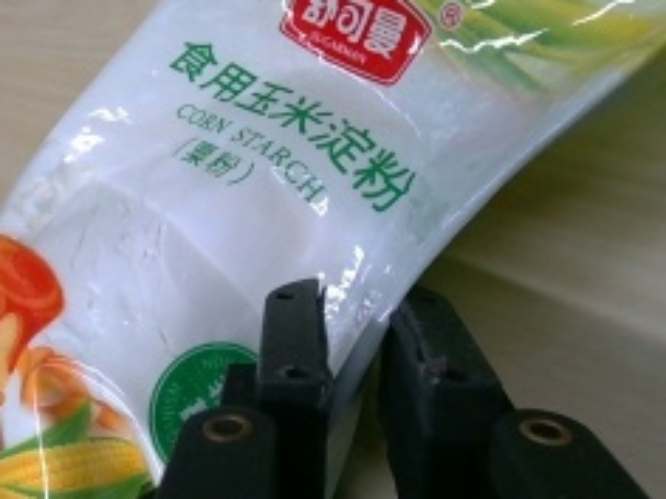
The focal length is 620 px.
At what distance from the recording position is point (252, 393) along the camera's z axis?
0.260ft

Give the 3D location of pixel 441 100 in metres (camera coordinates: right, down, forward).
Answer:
(0.018, -0.025, 0.107)

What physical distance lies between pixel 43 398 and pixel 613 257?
11.1 cm

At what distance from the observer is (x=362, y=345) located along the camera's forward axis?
9.2 cm

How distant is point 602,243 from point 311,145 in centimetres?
6.3

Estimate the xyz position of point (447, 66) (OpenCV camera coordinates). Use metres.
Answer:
(0.019, -0.031, 0.109)

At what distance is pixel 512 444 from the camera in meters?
0.066

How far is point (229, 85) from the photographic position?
0.429ft

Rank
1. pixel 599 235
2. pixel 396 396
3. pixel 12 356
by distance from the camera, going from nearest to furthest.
pixel 396 396 → pixel 12 356 → pixel 599 235

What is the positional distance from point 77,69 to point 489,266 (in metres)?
0.164

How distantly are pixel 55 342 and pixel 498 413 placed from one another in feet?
0.248

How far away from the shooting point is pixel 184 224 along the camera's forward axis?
0.108 meters

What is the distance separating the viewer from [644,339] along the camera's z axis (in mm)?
120

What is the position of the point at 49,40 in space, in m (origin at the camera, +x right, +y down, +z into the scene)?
(-0.108, -0.079, 0.230)

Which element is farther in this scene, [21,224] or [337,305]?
[21,224]

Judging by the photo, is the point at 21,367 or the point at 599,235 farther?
the point at 599,235

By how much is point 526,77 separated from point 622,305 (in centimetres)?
5.2

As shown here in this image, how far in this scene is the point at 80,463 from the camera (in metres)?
0.094

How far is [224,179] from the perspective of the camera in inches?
4.48

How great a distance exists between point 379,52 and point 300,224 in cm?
3.7

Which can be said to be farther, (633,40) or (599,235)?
(599,235)

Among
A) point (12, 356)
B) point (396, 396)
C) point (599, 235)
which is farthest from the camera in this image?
point (599, 235)

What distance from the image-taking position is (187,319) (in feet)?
0.329
